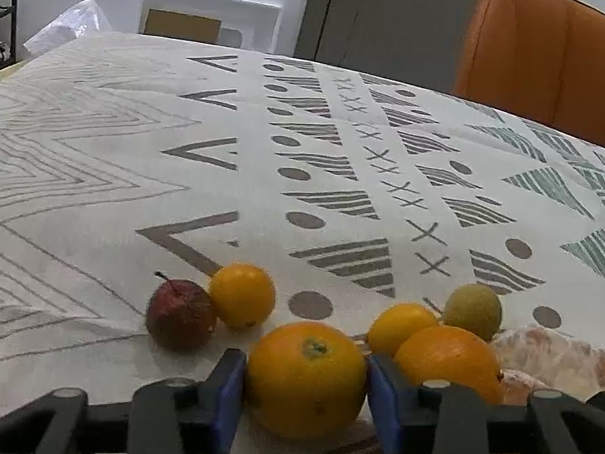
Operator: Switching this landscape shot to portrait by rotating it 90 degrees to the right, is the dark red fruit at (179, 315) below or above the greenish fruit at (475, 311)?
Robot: Above.
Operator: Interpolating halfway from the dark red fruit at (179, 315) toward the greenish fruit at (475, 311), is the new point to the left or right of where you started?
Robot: Right.
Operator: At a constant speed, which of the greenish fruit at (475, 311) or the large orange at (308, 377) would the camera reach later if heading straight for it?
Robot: The greenish fruit.
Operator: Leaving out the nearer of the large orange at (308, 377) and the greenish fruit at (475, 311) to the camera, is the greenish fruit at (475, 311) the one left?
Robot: Yes.
